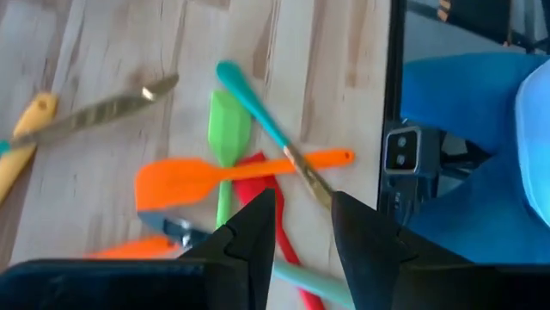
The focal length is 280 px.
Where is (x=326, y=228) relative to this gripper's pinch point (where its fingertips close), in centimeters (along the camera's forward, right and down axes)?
(17.0, 3.9, 5.2)

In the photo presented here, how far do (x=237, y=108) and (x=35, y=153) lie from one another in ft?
0.55

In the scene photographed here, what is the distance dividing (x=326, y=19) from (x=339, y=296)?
285 mm

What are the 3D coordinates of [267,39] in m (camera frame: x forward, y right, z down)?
(0.284, -0.010, -0.121)

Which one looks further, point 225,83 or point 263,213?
point 225,83

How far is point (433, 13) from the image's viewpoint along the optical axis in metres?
1.56

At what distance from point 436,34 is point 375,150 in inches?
63.53

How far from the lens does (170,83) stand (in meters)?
0.25

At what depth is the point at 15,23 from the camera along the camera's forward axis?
8.93 inches

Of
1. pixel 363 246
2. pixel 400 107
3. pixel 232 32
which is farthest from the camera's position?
pixel 400 107

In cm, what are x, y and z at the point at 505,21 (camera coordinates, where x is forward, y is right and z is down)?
(168.3, 139.7, -83.2)

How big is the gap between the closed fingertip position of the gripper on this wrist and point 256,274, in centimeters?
4.5

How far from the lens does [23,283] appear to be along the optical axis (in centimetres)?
3.5

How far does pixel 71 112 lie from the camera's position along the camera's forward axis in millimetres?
230

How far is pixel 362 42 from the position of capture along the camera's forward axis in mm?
313

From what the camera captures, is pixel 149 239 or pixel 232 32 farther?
pixel 232 32

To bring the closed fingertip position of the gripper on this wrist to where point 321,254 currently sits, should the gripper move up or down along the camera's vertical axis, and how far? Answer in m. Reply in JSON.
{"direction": "down", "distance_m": 0.077}

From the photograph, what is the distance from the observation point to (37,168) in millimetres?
221

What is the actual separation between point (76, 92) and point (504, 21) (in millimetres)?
2258

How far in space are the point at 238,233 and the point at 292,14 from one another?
28.3 cm

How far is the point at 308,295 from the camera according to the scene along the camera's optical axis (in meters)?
0.26

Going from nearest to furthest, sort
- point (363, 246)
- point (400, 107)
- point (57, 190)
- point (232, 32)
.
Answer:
point (363, 246) < point (57, 190) < point (232, 32) < point (400, 107)

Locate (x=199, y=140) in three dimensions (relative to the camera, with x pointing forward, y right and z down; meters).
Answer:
(0.256, -0.071, -0.015)

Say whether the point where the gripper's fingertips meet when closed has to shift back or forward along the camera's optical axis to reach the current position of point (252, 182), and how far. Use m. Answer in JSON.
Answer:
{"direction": "forward", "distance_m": 0.149}

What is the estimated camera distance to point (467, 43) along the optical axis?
1.60m

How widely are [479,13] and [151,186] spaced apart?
209.8 centimetres

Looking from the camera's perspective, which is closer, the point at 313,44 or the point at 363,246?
the point at 363,246
